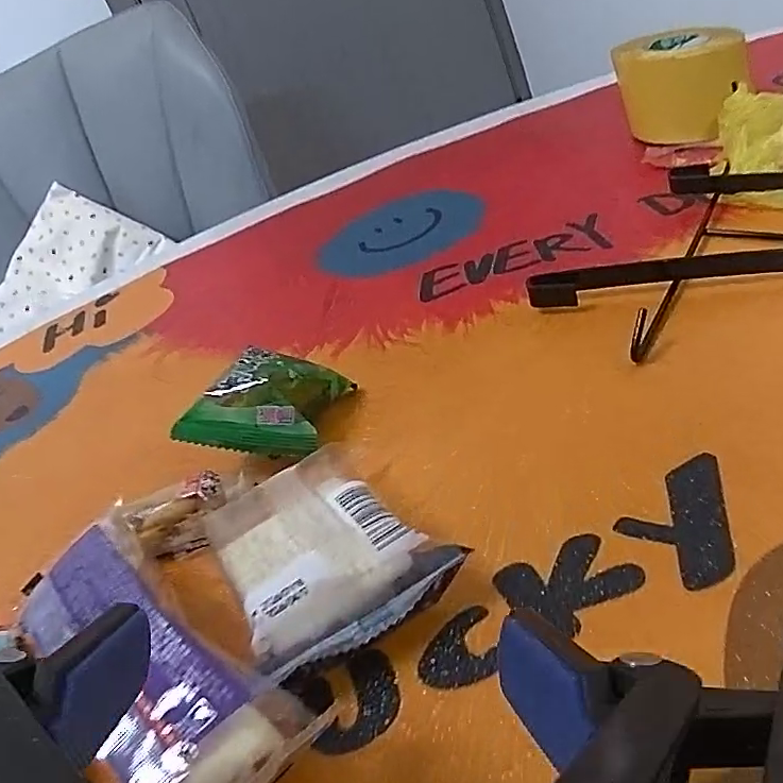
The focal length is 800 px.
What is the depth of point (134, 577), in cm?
22.4
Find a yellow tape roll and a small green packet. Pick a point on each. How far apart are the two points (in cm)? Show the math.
Yellow tape roll: at (677, 77), depth ≈ 36.1 cm
Small green packet: at (270, 397), depth ≈ 29.0 cm
Difference across the image ≈ 27.1 cm
Depth difference = 36.1 - 29.0 = 7.1 cm
Straight-line distance = sqrt(difference across the image^2 + depth difference^2) = sqrt(27.1^2 + 7.1^2) = 28.0 cm
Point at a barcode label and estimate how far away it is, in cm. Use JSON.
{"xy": [352, 498], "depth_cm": 22.7}
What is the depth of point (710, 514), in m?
0.207
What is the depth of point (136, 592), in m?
0.217
